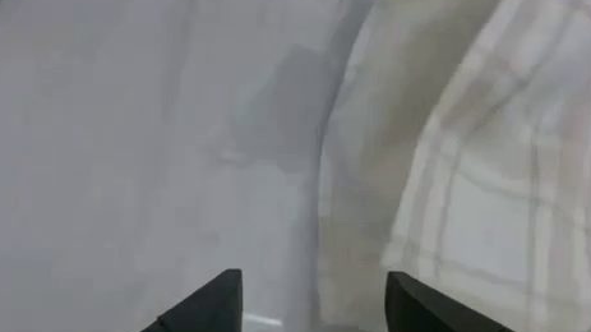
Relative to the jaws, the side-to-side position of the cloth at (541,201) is 3.9 inches right.
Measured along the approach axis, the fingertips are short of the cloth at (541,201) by 2.7 inches.
